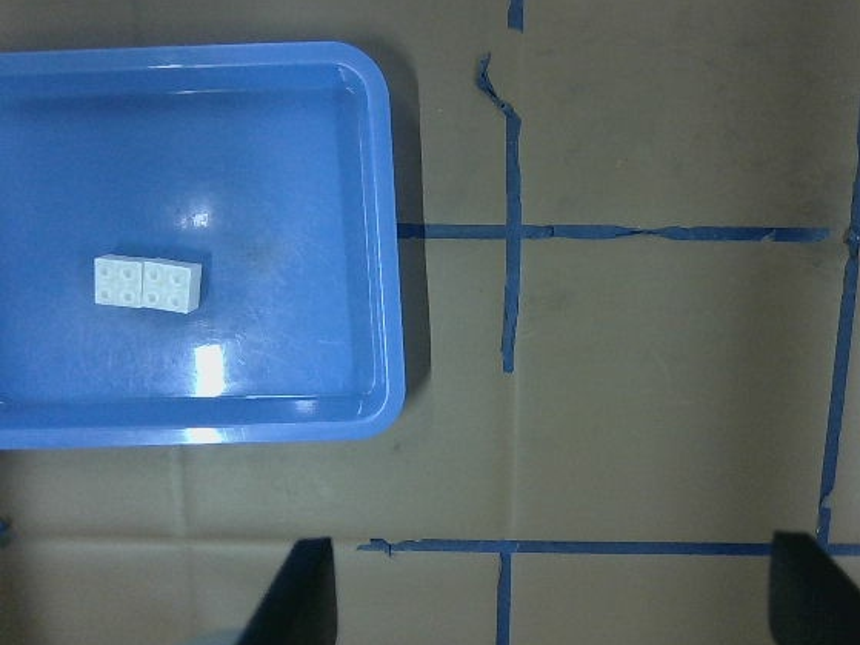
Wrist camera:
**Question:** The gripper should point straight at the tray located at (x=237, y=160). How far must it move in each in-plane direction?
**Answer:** left 7.5 inches, up 4.6 inches

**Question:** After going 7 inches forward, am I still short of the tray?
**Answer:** yes

